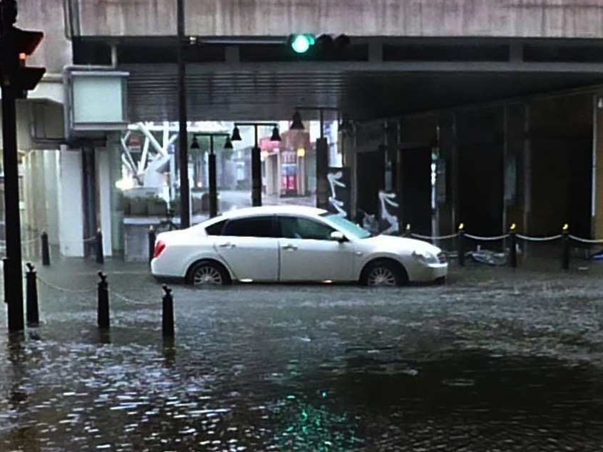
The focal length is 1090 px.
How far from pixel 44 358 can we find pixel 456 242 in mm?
22603

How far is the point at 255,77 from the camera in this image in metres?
29.0

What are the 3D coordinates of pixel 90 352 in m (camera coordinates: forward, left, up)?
(12.45, 2.40, -1.45)

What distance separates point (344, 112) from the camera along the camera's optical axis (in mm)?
42773

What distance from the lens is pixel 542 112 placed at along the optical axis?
32.3 metres

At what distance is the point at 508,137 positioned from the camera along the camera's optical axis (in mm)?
34220

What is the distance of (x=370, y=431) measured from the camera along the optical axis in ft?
27.9

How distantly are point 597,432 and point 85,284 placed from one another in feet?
48.0

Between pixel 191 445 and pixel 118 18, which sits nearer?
pixel 191 445

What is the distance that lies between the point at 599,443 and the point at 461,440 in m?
1.04

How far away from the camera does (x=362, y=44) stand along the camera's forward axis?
2757cm

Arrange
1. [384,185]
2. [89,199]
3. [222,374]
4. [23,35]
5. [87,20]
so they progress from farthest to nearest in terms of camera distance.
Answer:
1. [384,185]
2. [89,199]
3. [87,20]
4. [23,35]
5. [222,374]

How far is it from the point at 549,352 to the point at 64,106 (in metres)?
18.4

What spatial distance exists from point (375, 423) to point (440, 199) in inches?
1166

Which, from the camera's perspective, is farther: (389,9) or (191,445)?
(389,9)

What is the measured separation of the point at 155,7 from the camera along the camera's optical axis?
87.9 ft

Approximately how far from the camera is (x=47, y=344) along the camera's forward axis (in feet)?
43.1

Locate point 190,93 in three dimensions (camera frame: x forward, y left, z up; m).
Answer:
(33.21, 3.32, 3.97)

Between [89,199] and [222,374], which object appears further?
[89,199]

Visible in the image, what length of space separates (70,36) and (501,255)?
12.0m

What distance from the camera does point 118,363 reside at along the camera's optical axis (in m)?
11.7

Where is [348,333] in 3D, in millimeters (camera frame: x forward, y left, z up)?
(13911, -607, -1392)

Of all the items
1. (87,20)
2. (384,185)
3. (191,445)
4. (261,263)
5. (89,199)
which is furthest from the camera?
(384,185)
